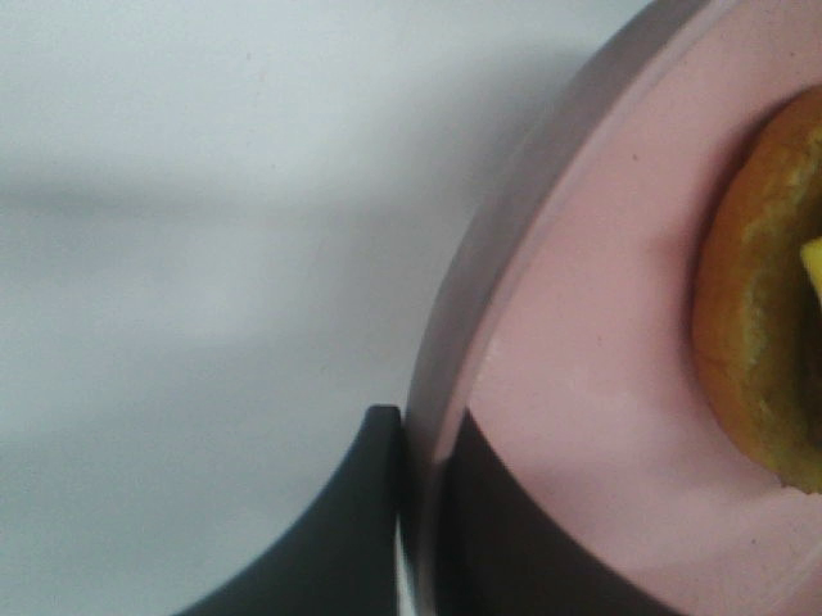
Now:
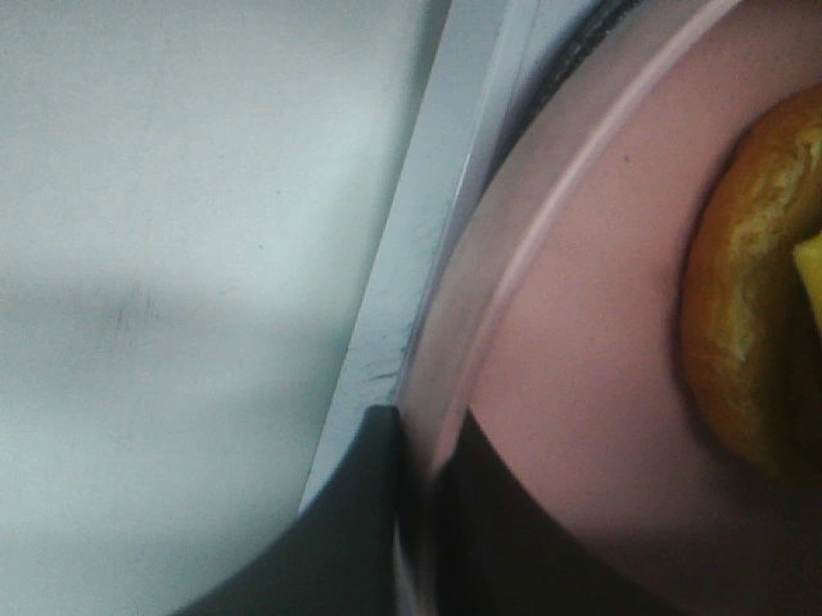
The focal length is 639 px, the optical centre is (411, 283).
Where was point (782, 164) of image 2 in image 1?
moved
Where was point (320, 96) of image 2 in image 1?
out of view
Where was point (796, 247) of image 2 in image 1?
moved
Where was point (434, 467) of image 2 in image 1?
on the gripper
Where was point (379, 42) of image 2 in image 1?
out of view
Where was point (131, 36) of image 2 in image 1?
out of view
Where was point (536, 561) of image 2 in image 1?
on the gripper
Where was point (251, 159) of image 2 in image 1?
out of view
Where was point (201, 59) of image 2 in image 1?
out of view
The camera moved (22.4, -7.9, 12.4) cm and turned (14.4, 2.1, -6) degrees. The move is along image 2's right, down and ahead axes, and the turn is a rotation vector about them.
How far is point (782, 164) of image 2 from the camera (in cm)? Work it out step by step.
Match in image 1: it moved, so can't triangulate
Depth by eye ~ 12.1 cm
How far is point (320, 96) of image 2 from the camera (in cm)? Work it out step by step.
Match in image 1: out of view, so can't triangulate
Depth by eye ~ 18.2 cm
